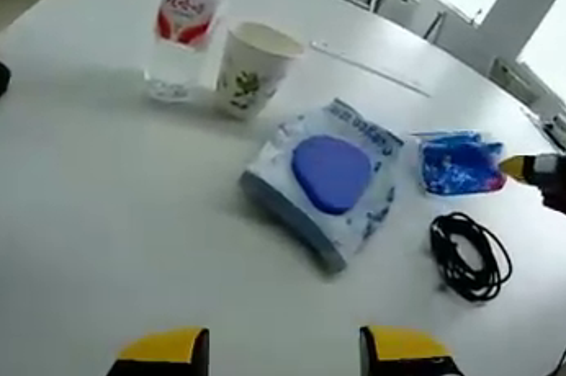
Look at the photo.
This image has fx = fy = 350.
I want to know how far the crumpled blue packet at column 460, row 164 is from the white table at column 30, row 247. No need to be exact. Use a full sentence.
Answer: A string stretched from the crumpled blue packet to the white table would measure 17in.
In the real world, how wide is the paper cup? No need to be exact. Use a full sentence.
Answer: A grasp on the paper cup requires a jaw opening of about 2in.
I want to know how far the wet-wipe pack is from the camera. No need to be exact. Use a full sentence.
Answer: The wet-wipe pack is at a depth of 12in.
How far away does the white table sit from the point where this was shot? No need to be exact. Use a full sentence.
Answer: The white table appears at a camera distance of 6in.
